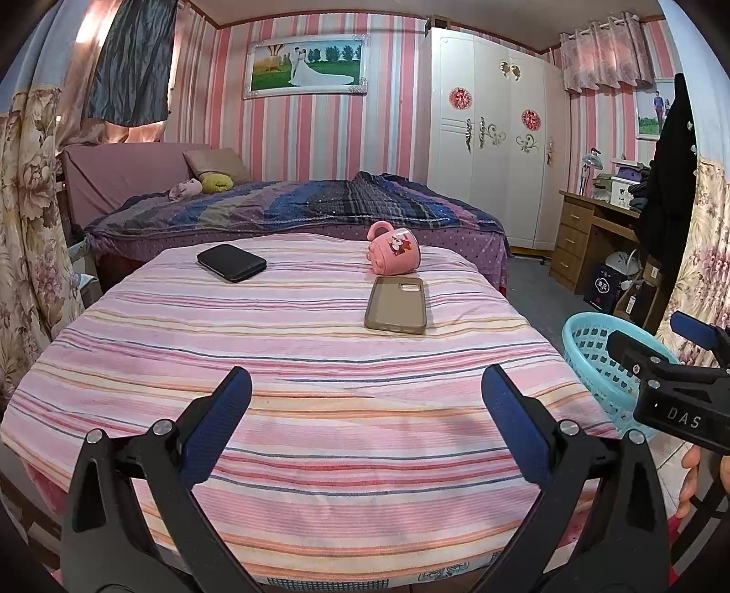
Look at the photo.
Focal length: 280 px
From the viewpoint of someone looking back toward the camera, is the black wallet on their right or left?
right

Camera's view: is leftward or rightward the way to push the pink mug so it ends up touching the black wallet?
leftward

